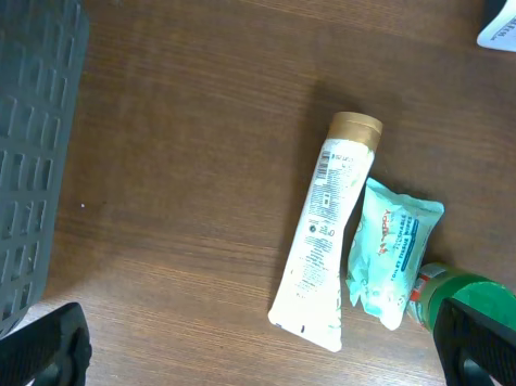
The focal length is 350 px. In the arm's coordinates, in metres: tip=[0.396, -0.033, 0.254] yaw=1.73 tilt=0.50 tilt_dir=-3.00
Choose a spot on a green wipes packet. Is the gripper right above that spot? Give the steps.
Green wipes packet: at (401, 217)
Spot straight below the gripper: (259, 240)
Error right in the image ≈ 0.129 m
Error up in the image ≈ 0.025 m
Image right, in the arm's axes = (cos(yaw), sin(yaw)) = (cos(1.73), sin(1.73)) = (-0.159, 0.987)
Image up, in the arm's axes = (-sin(yaw), cos(yaw)) = (-0.987, -0.159)
Move = error right * image right + error up * image up = 0.129 * (-0.159, 0.987) + 0.025 * (-0.987, -0.159) = (-0.045, 0.123) m
Goal = tip + move = (0.396, -0.033) + (-0.045, 0.123) = (0.351, 0.090) m
Length of the move = sqrt((-0.045)^2 + 0.123^2) = 0.131 m
Lined up (within 0.02 m)? 0.131 >= 0.02, so no
